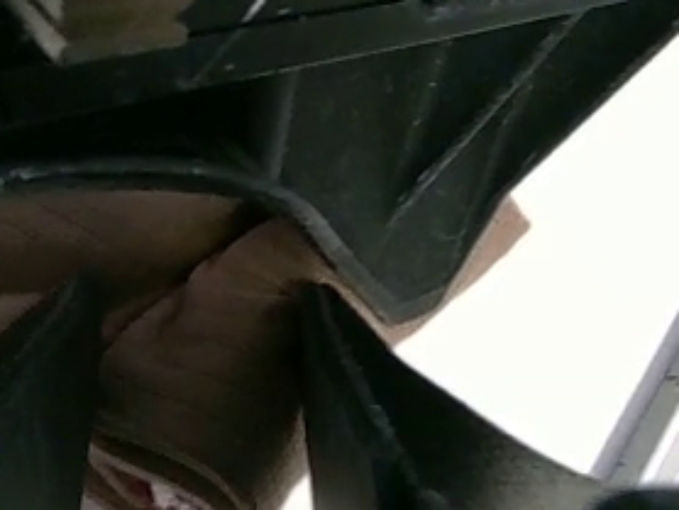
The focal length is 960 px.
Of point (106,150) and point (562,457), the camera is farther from point (562,457).
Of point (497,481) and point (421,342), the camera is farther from point (421,342).
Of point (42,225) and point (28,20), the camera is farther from point (42,225).
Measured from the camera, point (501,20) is 0.096 m away.
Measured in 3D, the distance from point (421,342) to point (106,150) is 0.139 m.
